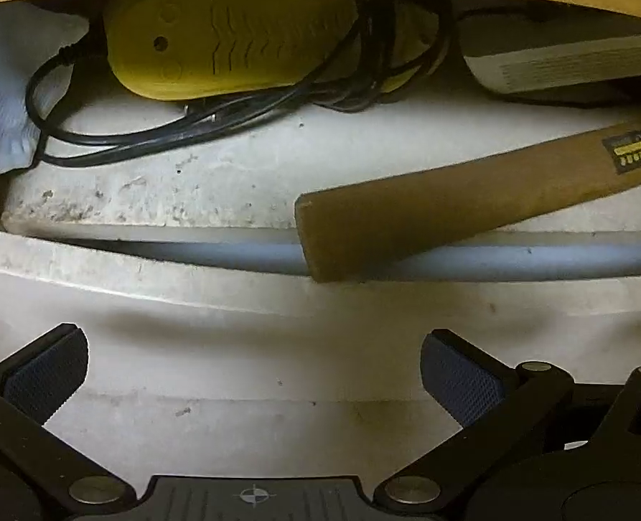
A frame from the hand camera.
* **viewer distance to the white flat box at <595, 63>:** 21.8 centimetres.
* **3D distance between the white flat box at <595, 63> and the wooden-handled hammer at <509, 192>:** 9.0 centimetres.
* **the white drawer at <186, 336> camera depth:** 20.3 centimetres.
* **further back: the surface at <618, 92> or the wooden-handled hammer at <509, 192>:** The surface at <618, 92>.
